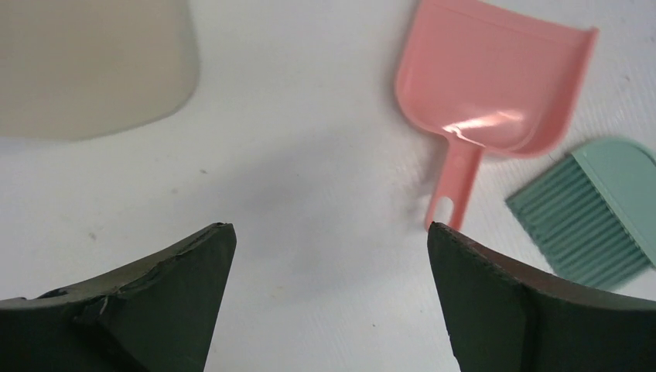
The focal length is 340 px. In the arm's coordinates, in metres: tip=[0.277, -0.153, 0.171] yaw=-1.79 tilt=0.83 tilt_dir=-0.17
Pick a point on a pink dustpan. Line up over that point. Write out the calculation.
Pink dustpan: pixel (493, 69)
Spot straight below the gripper: (342, 202)
Gap right in the image ≈ 0.130 m
Gap up in the image ≈ 0.116 m
Image right, in the arm's axes = (cos(yaw), sin(yaw)) = (cos(-1.79), sin(-1.79)) = (-0.217, -0.976)
Image up, in the arm's axes = (-sin(yaw), cos(yaw)) = (0.976, -0.217)
Move = gap right × image right + gap up × image up = 0.130 × (-0.217, -0.976) + 0.116 × (0.976, -0.217) = (0.085, -0.152) m
Goal = tip + move = (0.277, -0.153) + (0.085, -0.152) = (0.362, -0.305) m
Length of the move = √(0.085² + (-0.152)²) = 0.174 m
Lined up before moving (within 0.02 m)? 0.174 ≥ 0.02, so no
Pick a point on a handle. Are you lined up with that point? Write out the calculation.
Handle: pixel (454, 186)
Spot straight below the gripper: (342, 202)
Gap right in the image ≈ 0.097 m
Gap up in the image ≈ 0.014 m
Image right, in the arm's axes = (cos(yaw), sin(yaw)) = (cos(-1.79), sin(-1.79)) = (-0.217, -0.976)
Image up, in the arm's axes = (-sin(yaw), cos(yaw)) = (0.976, -0.217)
Move = gap right × image right + gap up × image up = 0.097 × (-0.217, -0.976) + 0.014 × (0.976, -0.217) = (-0.007, -0.098) m
Goal = tip + move = (0.277, -0.153) + (-0.007, -0.098) = (0.270, -0.251) m
Length of the move = √((-0.007)² + (-0.098)²) = 0.098 m
Lined up (within 0.02 m)? 0.098 ≥ 0.02, so no
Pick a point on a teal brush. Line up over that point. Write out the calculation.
Teal brush: pixel (584, 209)
Spot straight below the gripper: (342, 202)
Gap right in the image ≈ 0.207 m
Gap up in the image ≈ -0.004 m
Image right, in the arm's axes = (cos(yaw), sin(yaw)) = (cos(-1.79), sin(-1.79)) = (-0.217, -0.976)
Image up, in the arm's axes = (-sin(yaw), cos(yaw)) = (0.976, -0.217)
Move = gap right × image right + gap up × image up = 0.207 × (-0.217, -0.976) + (-0.004) × (0.976, -0.217) = (-0.049, -0.201) m
Goal = tip + move = (0.277, -0.153) + (-0.049, -0.201) = (0.228, -0.354) m
Length of the move = √((-0.049)² + (-0.201)²) = 0.207 m
Lined up before moving (within 0.02 m)? 0.207 ≥ 0.02, so no
